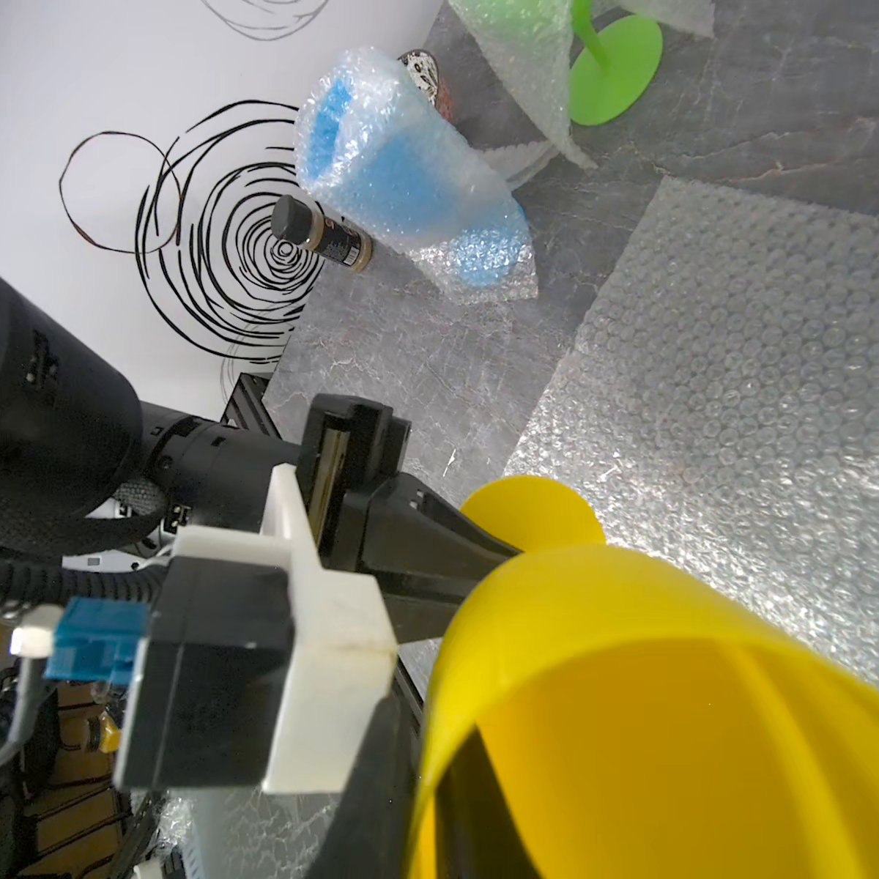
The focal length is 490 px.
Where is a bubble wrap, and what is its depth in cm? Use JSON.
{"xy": [386, 162], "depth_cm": 29.7}
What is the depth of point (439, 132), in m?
0.318
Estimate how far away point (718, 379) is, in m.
0.297
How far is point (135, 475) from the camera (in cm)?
17.7
